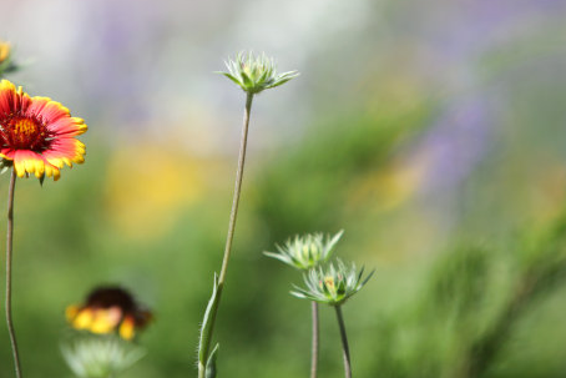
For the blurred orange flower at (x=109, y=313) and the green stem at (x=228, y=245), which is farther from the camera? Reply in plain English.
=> My answer is the blurred orange flower.
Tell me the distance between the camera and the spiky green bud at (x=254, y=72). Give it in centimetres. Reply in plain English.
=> It's roughly 57.2 cm from the lens.
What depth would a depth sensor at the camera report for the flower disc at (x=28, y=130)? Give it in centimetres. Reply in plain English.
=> Around 58.0 cm.
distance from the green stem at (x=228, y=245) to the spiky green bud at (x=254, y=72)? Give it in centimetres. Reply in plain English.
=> They're about 8.0 cm apart.
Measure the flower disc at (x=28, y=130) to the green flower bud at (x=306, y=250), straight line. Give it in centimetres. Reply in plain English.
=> Straight line: 14.4 cm.
